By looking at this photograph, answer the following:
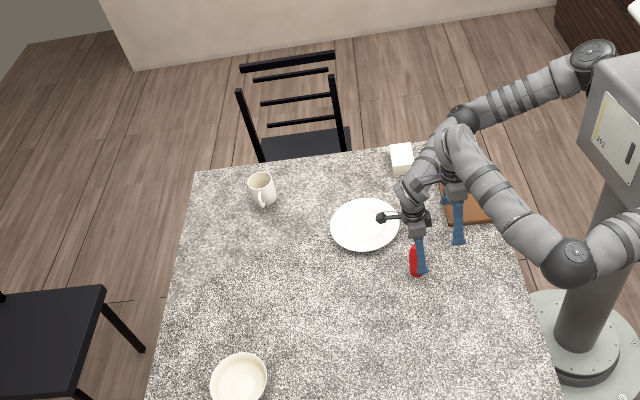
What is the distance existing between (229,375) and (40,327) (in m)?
0.977

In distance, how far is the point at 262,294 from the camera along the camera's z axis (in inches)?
63.25

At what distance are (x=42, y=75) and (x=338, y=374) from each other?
422.0 cm

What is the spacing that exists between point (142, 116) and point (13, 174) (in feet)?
3.132

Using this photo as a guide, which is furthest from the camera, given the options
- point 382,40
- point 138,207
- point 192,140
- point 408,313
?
point 382,40

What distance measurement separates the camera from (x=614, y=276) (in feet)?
5.036

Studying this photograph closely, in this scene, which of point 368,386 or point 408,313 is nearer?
point 368,386

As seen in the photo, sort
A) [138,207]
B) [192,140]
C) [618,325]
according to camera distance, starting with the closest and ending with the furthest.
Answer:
[618,325]
[138,207]
[192,140]

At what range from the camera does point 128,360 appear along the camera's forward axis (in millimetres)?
2372

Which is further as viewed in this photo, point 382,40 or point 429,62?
point 382,40

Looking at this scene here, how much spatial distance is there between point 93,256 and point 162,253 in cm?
41.9

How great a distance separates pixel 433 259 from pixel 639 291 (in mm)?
1203

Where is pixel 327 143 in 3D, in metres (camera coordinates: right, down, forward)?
(0.036, -0.268, 2.400)

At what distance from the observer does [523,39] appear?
3.590m

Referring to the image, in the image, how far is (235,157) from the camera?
10.627 feet

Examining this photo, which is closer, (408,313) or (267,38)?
(408,313)

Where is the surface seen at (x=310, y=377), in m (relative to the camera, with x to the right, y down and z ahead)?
(-0.026, 0.490, 1.395)

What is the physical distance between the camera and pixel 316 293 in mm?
1576

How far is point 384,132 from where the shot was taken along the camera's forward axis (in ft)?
10.378

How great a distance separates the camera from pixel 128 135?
11.806 ft

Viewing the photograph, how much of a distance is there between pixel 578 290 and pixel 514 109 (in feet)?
2.238

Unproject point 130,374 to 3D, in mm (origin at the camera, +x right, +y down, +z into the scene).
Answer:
(-870, 801, 2321)

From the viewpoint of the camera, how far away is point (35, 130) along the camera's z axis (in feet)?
12.614
